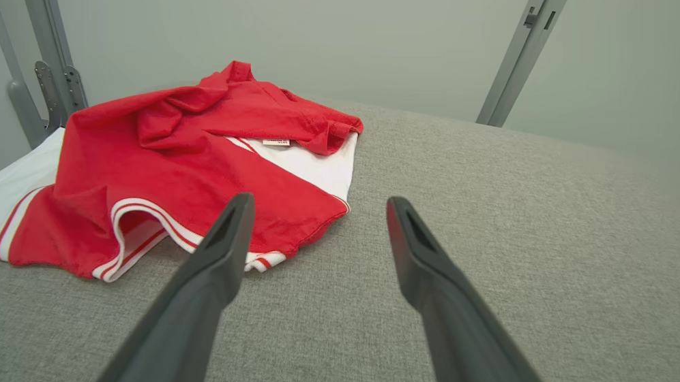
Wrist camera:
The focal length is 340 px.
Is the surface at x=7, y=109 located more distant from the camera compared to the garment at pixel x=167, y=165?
Yes
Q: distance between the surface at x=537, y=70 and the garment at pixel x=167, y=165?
Around 69.3 centimetres
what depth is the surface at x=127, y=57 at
Around 57.3 centimetres
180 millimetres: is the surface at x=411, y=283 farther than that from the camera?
No
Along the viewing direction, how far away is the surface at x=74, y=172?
Around 18.7 centimetres
